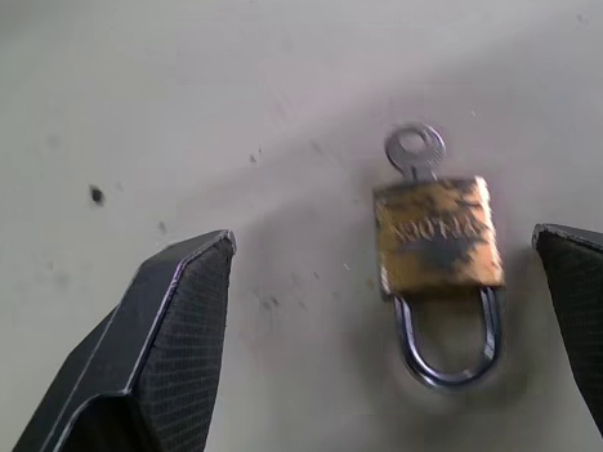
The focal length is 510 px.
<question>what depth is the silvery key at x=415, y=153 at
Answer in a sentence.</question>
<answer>From where the picture was taken, the silvery key at x=415, y=153 is about 11.1 cm away.</answer>
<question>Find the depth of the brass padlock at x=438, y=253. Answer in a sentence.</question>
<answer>The range from the camera to the brass padlock at x=438, y=253 is 9.5 cm.</answer>
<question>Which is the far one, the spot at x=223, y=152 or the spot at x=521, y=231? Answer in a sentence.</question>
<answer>Comparing the spot at x=223, y=152 with the spot at x=521, y=231, the object at greater depth is the spot at x=223, y=152.</answer>
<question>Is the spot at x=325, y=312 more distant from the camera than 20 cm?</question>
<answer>No.</answer>
